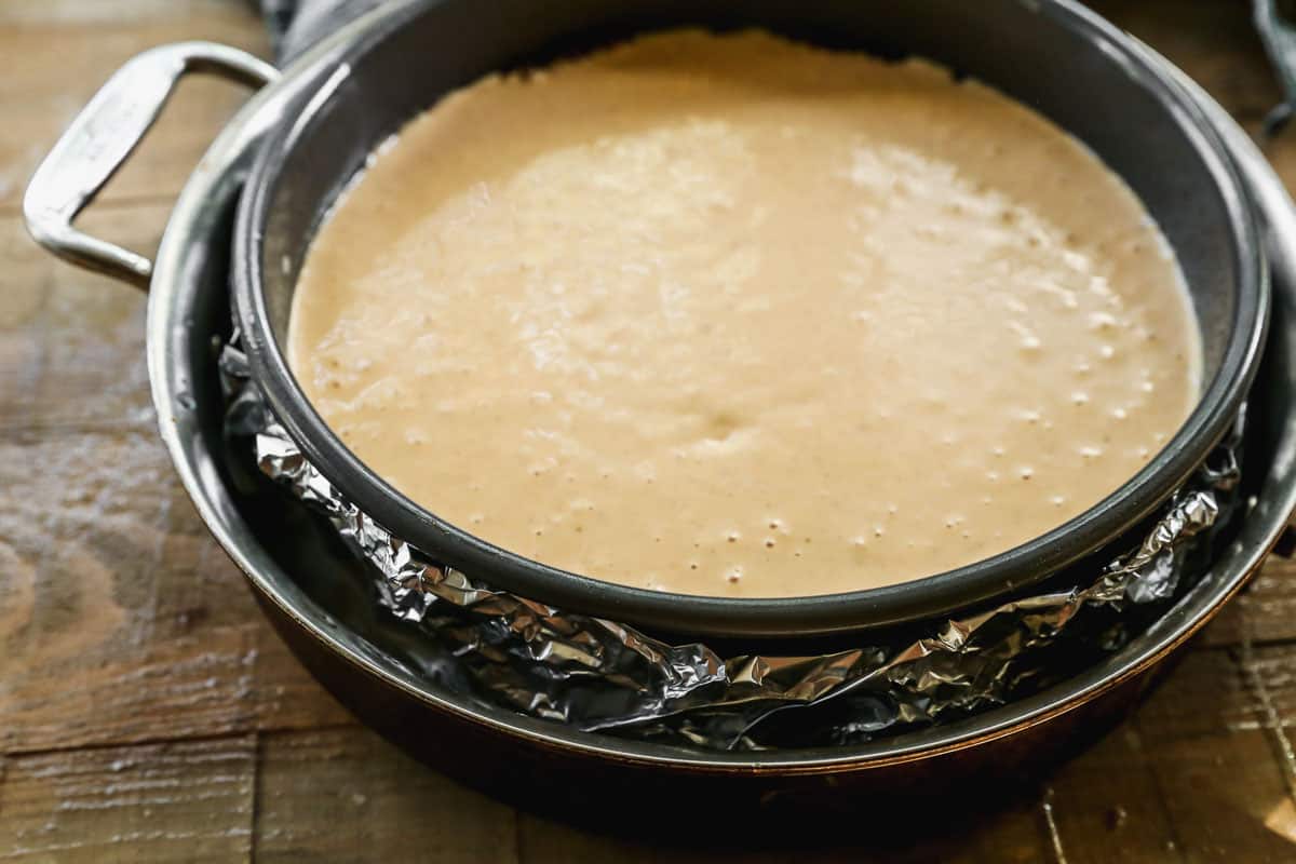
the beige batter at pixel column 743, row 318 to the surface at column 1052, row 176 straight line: 0.105 m
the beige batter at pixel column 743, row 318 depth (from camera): 0.522 m
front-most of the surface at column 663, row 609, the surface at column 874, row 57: The surface at column 663, row 609
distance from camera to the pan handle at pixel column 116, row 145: 0.501 m
